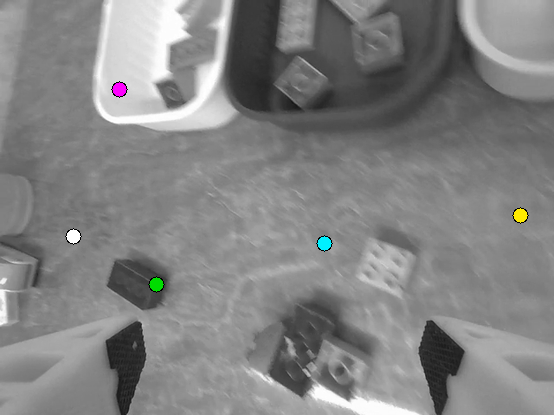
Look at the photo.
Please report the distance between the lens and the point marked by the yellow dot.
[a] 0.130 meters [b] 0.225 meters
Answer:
b
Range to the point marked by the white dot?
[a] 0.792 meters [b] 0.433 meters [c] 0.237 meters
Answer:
b
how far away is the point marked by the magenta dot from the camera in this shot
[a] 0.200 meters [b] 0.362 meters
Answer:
b
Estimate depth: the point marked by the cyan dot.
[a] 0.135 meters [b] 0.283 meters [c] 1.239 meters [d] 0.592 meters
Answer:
b
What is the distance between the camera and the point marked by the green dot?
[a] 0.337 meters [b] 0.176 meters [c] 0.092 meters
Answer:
a
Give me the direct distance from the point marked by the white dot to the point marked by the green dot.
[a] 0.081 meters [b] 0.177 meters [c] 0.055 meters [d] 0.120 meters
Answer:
b
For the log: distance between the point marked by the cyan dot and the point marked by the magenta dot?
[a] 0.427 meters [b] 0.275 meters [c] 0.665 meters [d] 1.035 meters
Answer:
b
